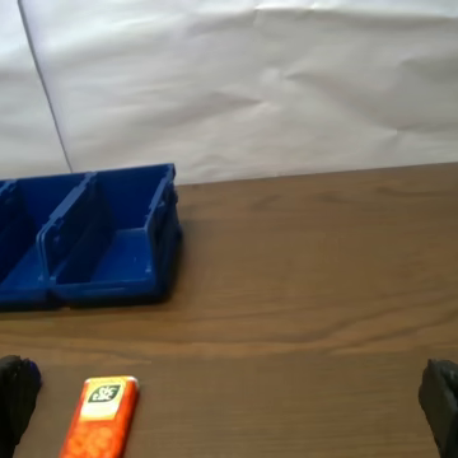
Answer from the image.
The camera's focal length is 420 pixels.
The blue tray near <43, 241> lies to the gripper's left.
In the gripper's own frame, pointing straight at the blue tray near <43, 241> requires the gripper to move down.
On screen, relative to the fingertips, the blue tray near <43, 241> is higher.
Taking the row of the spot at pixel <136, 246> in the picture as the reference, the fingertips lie below it.
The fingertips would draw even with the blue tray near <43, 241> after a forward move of 24cm.
